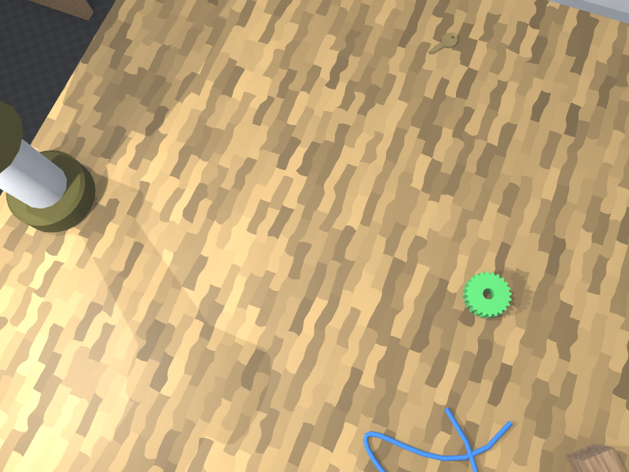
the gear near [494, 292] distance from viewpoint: 58.3 cm
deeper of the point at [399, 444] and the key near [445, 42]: the key near [445, 42]
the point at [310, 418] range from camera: 57.5 cm
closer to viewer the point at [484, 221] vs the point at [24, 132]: the point at [484, 221]
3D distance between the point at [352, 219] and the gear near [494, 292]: 17.6 cm
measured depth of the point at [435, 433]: 56.4 cm
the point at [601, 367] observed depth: 57.2 cm
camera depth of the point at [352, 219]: 63.3 cm
